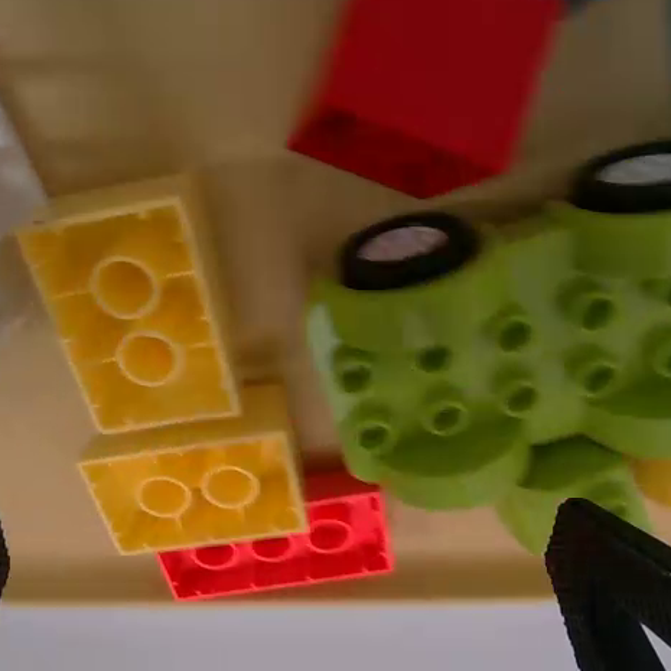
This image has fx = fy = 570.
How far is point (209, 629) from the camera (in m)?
0.198
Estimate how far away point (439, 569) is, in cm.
18.2
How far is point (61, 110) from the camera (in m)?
0.118
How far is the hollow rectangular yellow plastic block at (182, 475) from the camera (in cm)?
13.9
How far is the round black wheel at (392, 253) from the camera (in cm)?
11.5
